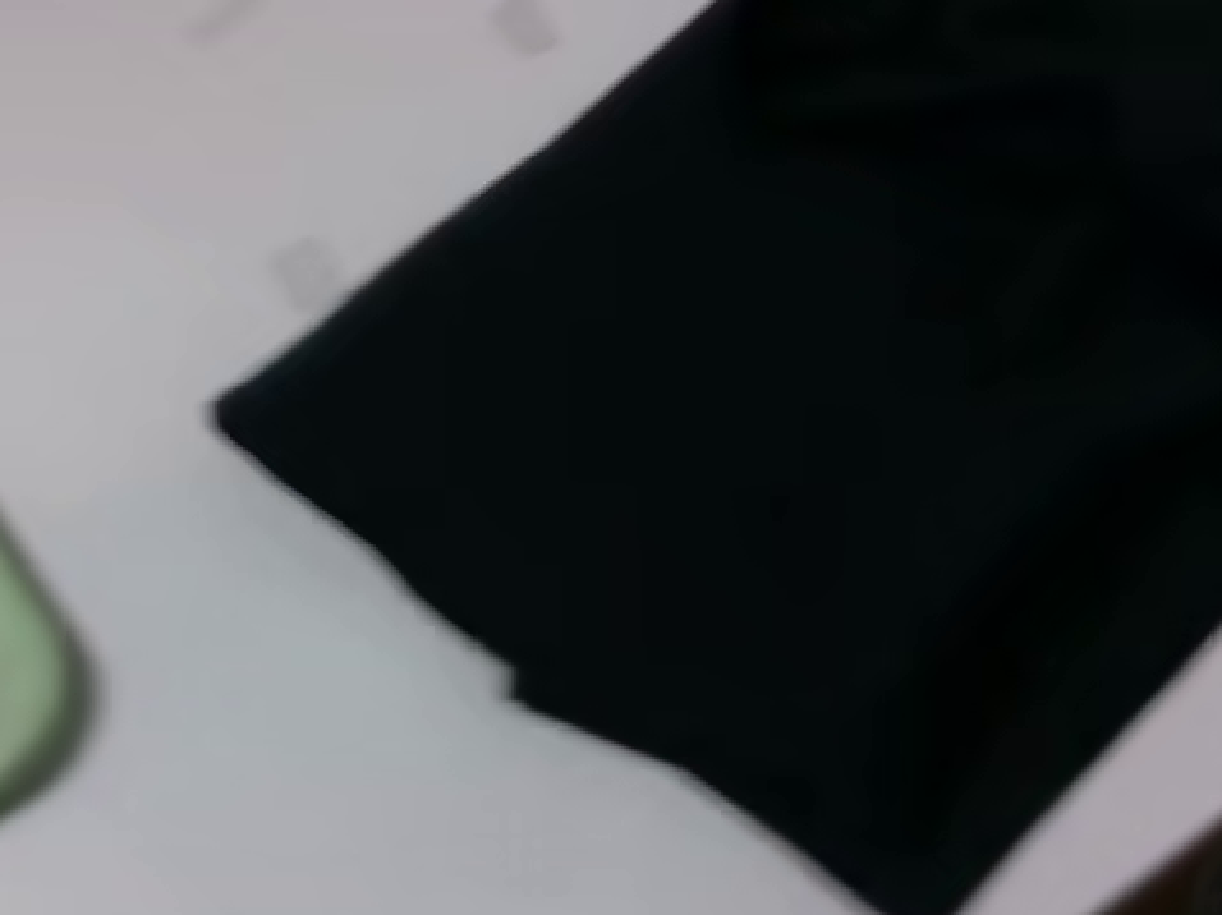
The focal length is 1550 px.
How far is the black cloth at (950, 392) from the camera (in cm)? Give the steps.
Actual size ≈ 23.3 cm
Opposite edges: (619, 87), (1211, 632)
Size in the image = √((1211 - 619)² + (632 - 87)²) = 805 px
Distance = focal length · actual size / size in the image = 1550 · 23.3 / 805 = 44.9 cm
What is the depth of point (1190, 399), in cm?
42.2
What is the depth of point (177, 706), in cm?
40.7
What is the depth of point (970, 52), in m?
0.479
